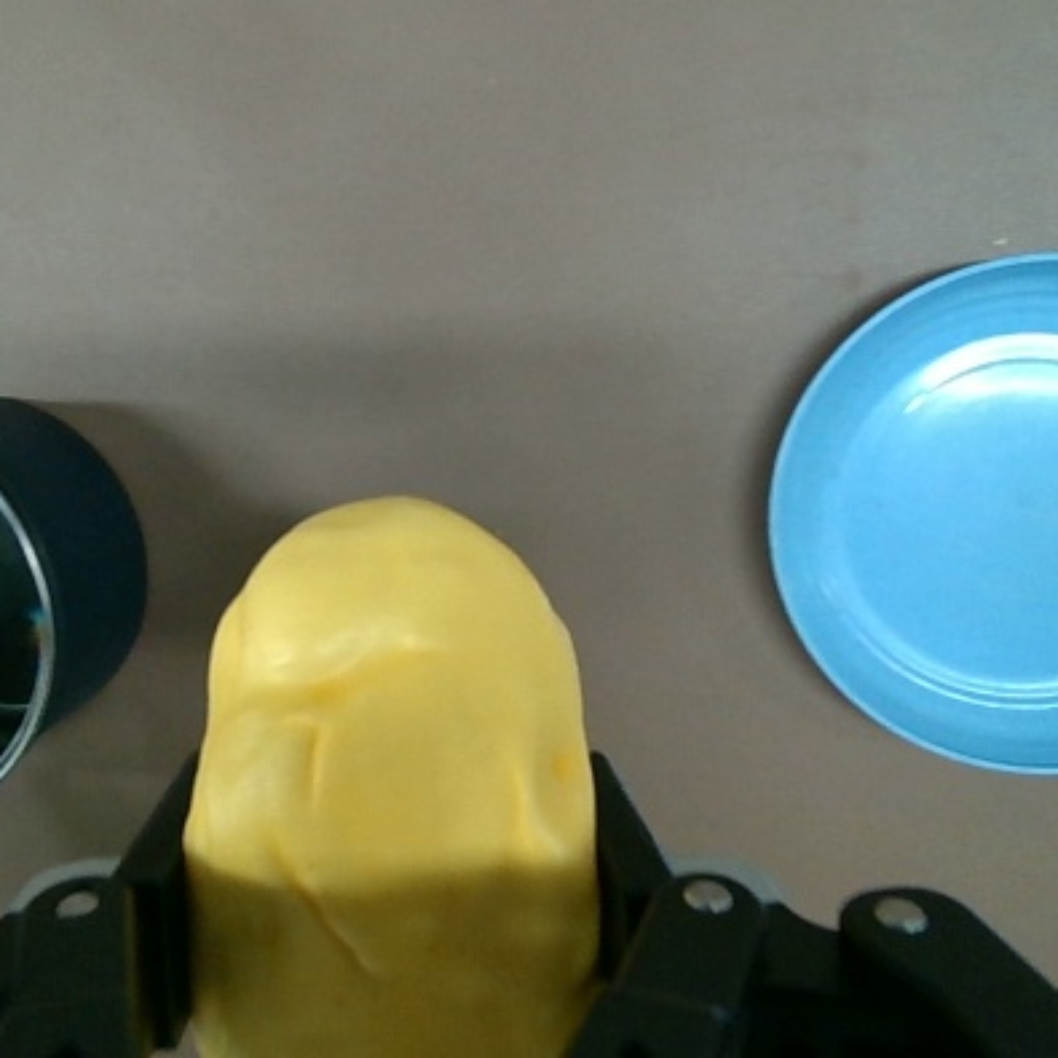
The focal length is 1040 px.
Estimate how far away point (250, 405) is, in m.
0.460
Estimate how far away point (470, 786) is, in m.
0.121
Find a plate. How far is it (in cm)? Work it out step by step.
Pixel: (1043, 529)
Edge pixels: (1044, 255), (1044, 770)
Span in pixels = 770 - 255 = 515 px
True span ≈ 19.6 cm
Distance = focal length × true span / span in pixels = 1040 × 19.6 / 515 = 39.6 cm
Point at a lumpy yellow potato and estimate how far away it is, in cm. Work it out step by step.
Pixel: (389, 831)
Edge pixels: (196, 778), (590, 778)
Span in pixels = 590 - 196 = 394 px
True span ≈ 4.9 cm
Distance = focal length × true span / span in pixels = 1040 × 4.9 / 394 = 12.9 cm
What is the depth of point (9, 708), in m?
0.419
